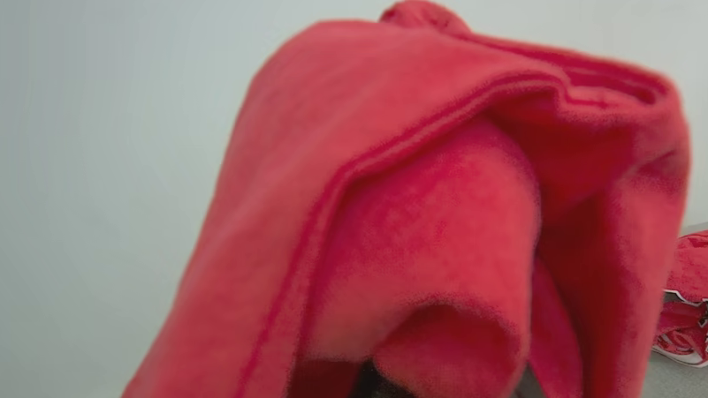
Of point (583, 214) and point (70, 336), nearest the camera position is point (583, 214).
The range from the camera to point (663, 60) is 87 cm.
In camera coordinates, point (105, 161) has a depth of 58 cm.
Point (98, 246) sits 61 cm from the camera.
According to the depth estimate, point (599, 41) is 79 cm from the camera.
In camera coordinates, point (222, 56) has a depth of 58 cm.
